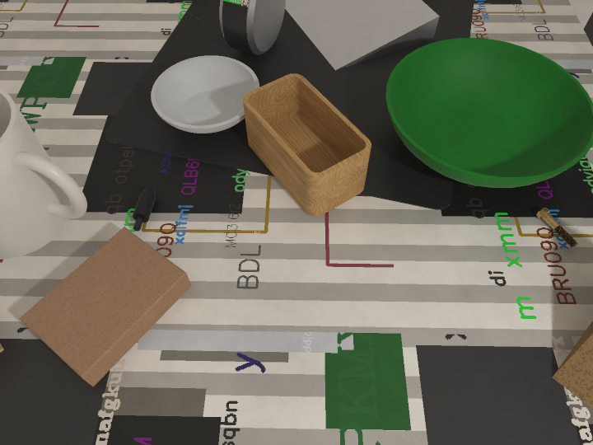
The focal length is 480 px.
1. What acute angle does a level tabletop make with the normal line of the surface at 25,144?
~0°
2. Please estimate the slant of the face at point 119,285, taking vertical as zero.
~90°
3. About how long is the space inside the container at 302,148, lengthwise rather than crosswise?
~0.098 m
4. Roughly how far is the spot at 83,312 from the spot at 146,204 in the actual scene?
~0.098 m
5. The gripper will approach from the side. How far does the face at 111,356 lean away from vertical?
~0°
